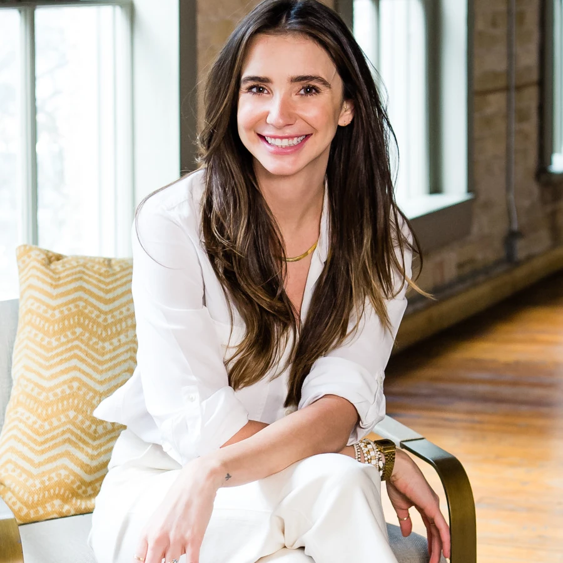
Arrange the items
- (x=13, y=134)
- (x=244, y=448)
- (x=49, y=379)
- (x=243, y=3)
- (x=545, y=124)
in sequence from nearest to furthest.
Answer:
1. (x=244, y=448)
2. (x=49, y=379)
3. (x=13, y=134)
4. (x=243, y=3)
5. (x=545, y=124)

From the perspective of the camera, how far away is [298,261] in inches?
134

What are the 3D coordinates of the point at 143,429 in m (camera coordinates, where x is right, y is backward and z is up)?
(-0.26, -3.19, -0.28)

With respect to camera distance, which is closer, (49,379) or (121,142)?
(49,379)

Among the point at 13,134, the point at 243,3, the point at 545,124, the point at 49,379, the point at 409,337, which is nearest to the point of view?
the point at 49,379

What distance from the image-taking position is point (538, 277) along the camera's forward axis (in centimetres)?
1248

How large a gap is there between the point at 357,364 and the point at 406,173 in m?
6.69

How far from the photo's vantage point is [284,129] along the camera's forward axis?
310cm

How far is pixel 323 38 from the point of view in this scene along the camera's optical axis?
3.07 m

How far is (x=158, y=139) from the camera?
5663 mm

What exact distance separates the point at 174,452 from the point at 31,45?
2402 mm

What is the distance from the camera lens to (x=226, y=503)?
2724 mm

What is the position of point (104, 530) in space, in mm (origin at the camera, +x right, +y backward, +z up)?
(-297, -2849, -417)

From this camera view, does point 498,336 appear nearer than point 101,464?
No

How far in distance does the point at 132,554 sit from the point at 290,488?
296mm

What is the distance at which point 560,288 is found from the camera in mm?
11998

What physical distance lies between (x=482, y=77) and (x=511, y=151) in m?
0.92

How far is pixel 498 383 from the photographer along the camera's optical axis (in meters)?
7.93

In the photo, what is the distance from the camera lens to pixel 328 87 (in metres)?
3.14

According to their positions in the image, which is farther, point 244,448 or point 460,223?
point 460,223

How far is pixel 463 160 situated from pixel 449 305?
0.88 m

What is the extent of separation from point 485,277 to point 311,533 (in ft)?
27.1

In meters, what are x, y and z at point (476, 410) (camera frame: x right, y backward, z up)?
(0.83, -7.26, -0.55)
